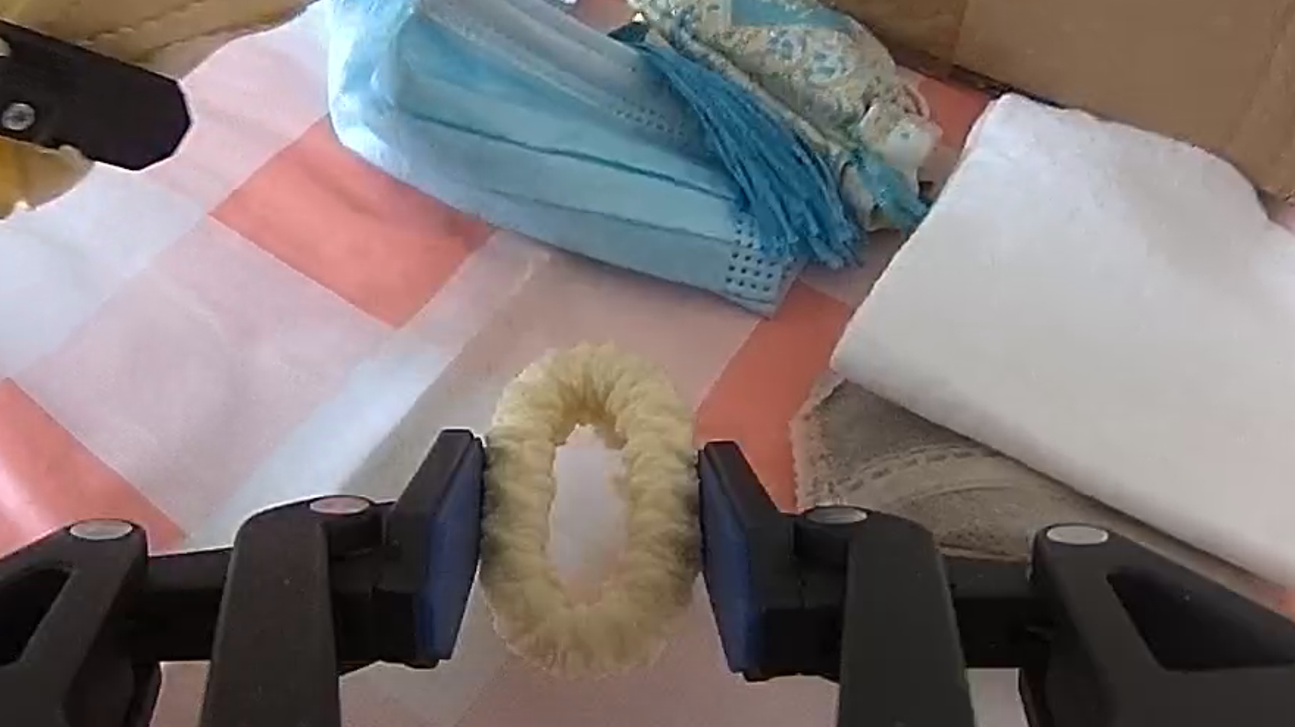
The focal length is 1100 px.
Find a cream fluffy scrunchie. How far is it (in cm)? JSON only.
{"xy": [541, 613], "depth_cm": 12.6}
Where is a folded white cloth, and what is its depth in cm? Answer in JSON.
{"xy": [1114, 288], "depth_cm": 18.3}
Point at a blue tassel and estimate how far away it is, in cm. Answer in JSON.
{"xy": [776, 40], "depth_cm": 22.4}
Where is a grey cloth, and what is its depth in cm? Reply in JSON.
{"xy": [922, 480], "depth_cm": 16.3}
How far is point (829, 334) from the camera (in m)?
0.21
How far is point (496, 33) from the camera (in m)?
0.21
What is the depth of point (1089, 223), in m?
0.19
